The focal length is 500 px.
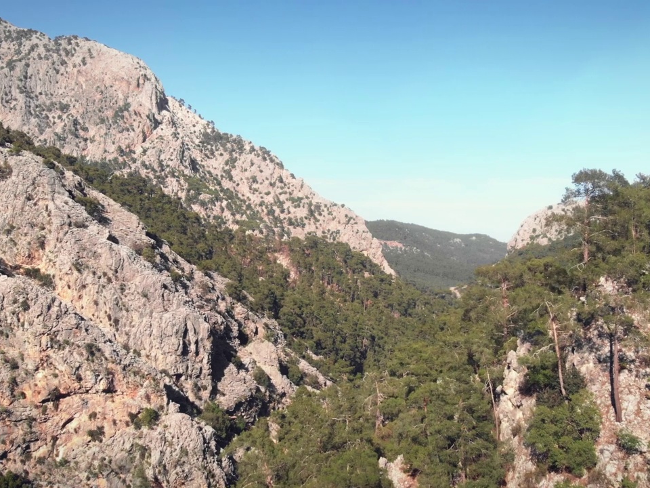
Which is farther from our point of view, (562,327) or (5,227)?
(5,227)

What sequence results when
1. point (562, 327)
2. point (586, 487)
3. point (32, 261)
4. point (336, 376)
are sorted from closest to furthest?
point (586, 487) < point (562, 327) < point (32, 261) < point (336, 376)

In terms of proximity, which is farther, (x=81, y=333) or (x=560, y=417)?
(x=81, y=333)

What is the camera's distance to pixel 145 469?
44517mm

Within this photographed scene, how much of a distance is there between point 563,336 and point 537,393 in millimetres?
4476

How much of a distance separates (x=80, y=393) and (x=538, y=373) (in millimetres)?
40187

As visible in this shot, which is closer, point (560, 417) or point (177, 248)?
point (560, 417)

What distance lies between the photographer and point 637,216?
139 ft

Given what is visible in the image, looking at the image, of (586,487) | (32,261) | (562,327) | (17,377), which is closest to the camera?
(586,487)

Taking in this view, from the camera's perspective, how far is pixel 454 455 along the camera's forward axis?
33129mm

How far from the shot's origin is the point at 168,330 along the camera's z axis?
181ft

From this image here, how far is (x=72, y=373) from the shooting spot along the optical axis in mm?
47216

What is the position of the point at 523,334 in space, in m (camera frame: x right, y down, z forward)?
(15.86, 7.24, 38.94)

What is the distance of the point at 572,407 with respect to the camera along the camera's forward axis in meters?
30.6

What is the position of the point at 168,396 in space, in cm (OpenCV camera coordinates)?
(-1574, 1540, 5071)

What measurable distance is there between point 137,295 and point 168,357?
7941mm

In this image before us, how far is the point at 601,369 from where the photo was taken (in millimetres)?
32186

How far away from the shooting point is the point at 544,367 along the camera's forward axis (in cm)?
3340

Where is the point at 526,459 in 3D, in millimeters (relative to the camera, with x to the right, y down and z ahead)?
(12934, 13794, 31218)

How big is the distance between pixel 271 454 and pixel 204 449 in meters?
6.30

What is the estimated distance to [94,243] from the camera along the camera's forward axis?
56.7 meters

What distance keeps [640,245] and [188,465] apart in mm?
43307

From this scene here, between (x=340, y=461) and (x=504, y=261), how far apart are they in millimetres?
23968
